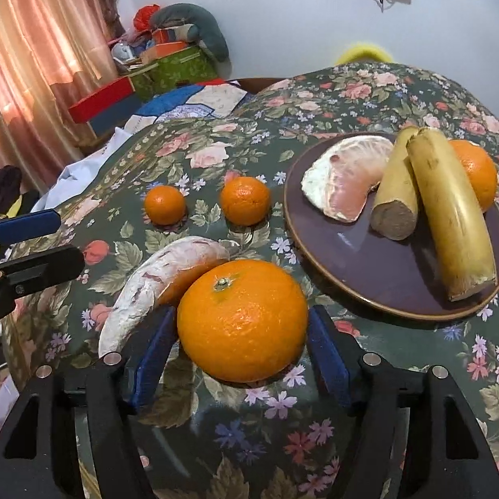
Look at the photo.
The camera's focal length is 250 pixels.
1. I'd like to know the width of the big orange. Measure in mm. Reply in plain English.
The estimated width of the big orange is 58 millimetres.
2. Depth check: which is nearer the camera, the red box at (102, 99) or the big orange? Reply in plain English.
Of the red box at (102, 99) and the big orange, the lower depth value goes to the big orange.
